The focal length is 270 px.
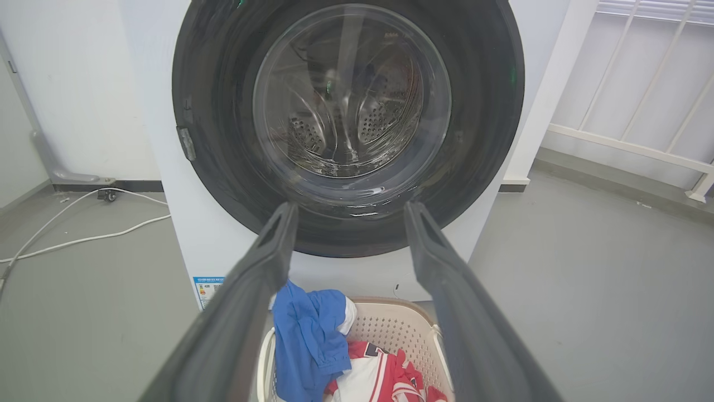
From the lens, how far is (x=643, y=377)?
0.59 metres

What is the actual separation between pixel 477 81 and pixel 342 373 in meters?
0.53

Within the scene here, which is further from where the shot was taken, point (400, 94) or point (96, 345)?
point (96, 345)

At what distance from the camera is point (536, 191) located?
135.1 cm

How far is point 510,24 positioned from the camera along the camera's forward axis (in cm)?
33.7

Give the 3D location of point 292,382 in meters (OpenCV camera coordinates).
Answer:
(-0.102, 0.305, 0.439)

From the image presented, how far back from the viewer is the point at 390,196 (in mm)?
497

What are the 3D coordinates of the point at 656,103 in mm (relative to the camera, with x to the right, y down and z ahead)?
(1577, -473, 1343)

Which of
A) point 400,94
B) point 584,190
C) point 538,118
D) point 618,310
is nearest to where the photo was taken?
point 400,94

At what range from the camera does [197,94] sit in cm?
35.8

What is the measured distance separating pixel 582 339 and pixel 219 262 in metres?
0.89

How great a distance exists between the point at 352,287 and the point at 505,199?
3.131 ft

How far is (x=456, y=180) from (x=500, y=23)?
0.754ft

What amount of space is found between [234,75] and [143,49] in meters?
0.12

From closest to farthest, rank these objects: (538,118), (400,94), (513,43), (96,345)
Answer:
(513,43) → (400,94) → (96,345) → (538,118)

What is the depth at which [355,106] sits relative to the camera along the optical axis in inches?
18.14

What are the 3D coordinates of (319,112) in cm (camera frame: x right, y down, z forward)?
(-6.0, -13.6, 46.0)

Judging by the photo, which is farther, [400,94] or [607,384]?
[607,384]

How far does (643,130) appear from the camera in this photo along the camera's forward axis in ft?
4.67

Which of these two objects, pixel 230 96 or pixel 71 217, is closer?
pixel 230 96

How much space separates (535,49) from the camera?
1.335 feet

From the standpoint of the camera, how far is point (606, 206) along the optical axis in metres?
1.26

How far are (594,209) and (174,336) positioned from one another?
64.93 inches
